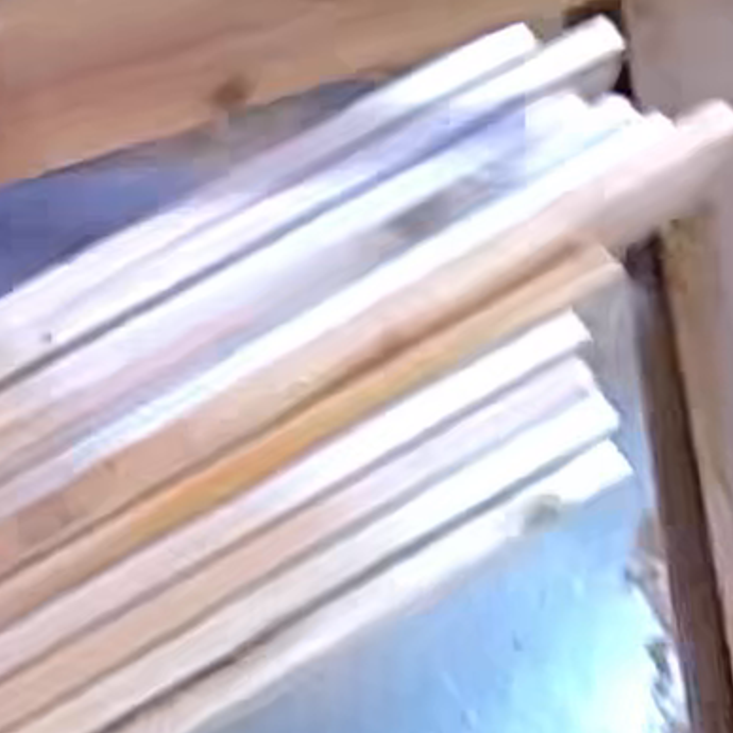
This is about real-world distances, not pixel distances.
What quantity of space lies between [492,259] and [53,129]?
0.19 metres

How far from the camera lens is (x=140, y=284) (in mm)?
591

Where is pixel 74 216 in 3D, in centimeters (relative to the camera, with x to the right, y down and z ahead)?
(-14.2, -7.3, 68.4)

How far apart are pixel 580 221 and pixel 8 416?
25.4 centimetres

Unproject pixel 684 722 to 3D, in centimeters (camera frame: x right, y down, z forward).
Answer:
(13.4, 15.1, 61.9)

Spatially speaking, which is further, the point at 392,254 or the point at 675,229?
the point at 675,229

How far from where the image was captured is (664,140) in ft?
2.04

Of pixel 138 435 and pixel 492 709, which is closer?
pixel 138 435

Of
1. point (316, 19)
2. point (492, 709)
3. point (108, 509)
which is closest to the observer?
point (316, 19)

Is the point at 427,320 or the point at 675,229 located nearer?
the point at 427,320

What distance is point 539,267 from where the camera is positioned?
607 millimetres

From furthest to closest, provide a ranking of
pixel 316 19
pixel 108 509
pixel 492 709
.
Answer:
pixel 492 709 → pixel 108 509 → pixel 316 19

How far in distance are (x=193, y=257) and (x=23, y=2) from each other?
0.502 feet

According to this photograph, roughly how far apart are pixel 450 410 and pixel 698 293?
0.16 metres

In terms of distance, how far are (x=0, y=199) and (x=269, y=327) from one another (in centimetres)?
17.5

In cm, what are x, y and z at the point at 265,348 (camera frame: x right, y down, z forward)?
(-4.2, -0.7, 58.4)

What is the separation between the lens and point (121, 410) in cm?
56.7

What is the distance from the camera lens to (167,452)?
563 millimetres

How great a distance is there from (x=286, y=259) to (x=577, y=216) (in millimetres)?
125

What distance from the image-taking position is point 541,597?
2.083 feet

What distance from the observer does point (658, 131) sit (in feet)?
2.06

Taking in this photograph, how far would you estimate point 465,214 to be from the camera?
0.61 m

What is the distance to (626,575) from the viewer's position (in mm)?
634
